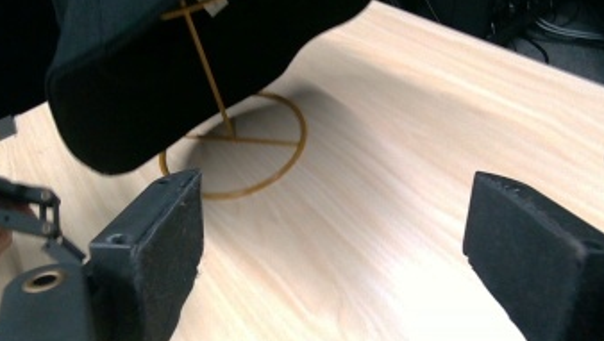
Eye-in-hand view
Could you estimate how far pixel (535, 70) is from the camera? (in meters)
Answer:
I'd estimate 0.409 meters.
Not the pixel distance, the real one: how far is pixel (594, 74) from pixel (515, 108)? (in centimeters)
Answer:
They're about 134.7 centimeters apart.
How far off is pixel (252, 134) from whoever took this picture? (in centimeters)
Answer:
The depth is 41.6 centimeters.
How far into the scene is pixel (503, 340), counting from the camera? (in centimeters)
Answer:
It's about 25.3 centimeters away.
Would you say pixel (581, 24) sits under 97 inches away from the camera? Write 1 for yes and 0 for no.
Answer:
1
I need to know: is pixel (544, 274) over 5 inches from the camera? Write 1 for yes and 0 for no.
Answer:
0
